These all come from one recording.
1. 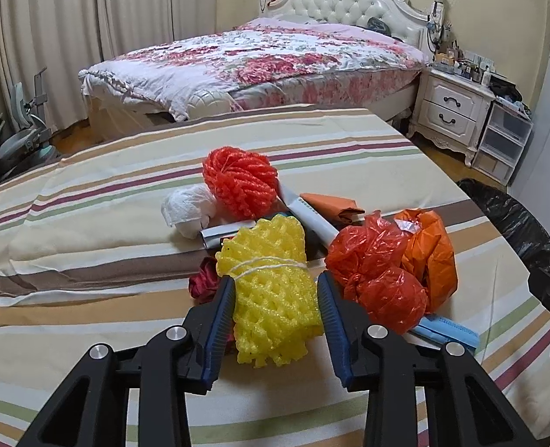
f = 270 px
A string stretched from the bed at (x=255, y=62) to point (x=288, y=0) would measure 2.207 meters.
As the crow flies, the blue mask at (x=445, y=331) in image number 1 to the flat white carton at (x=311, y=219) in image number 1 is 0.136 meters.
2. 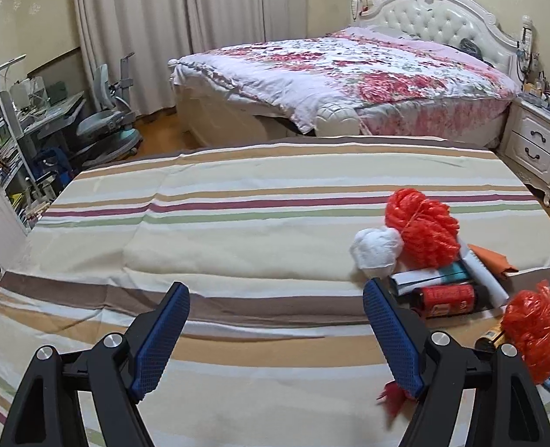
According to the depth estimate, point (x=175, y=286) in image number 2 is 0.106 meters from the camera.
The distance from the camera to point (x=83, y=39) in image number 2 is 1.508 meters.
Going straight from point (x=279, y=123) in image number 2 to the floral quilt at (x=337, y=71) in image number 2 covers 0.296 meters.
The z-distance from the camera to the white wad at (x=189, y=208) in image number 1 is 0.204 meters.
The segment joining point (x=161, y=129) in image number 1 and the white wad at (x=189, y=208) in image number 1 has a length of 0.249 meters.
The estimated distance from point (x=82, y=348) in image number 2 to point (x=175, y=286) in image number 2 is 0.165 meters.
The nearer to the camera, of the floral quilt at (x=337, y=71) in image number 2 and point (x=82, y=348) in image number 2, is point (x=82, y=348) in image number 2.
